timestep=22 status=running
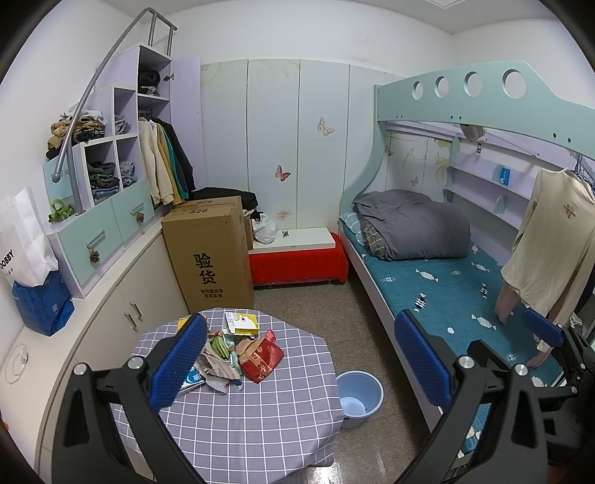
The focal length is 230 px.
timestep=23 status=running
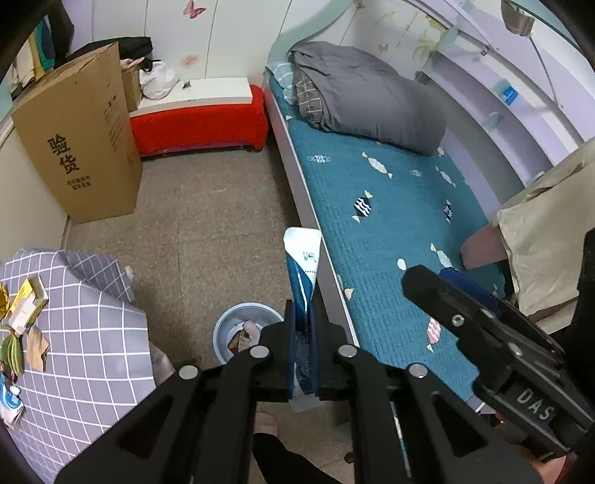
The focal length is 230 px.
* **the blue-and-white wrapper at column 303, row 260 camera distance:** 12.3 cm
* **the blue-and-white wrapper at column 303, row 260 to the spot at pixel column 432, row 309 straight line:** 7.0 cm
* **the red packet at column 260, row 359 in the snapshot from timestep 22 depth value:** 50.2 cm
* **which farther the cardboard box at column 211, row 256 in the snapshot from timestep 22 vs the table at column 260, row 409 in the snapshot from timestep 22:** The cardboard box
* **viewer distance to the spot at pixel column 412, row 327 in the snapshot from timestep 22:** 9.0 cm
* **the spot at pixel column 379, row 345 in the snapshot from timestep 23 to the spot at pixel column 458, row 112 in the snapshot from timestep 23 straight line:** 162.5 cm
